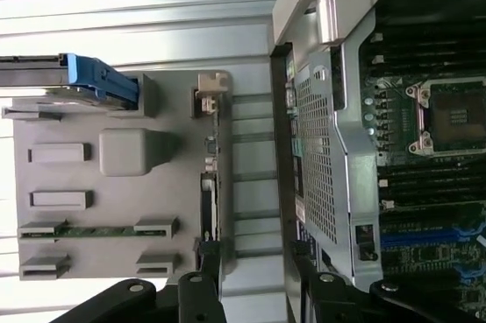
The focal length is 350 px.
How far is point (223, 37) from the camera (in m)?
0.35
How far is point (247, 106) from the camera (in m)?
0.35
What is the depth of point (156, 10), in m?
0.35
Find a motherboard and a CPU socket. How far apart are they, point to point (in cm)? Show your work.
Motherboard: pixel (439, 97), depth ≈ 33.4 cm
CPU socket: pixel (458, 110), depth ≈ 33.4 cm
Offset across the image ≈ 2.3 cm
Depth offset = 33.4 - 33.4 = 0.0 cm
Distance = √(offset across the image² + depth offset²) = √(2.3² + 0.0²) = 2.3 cm
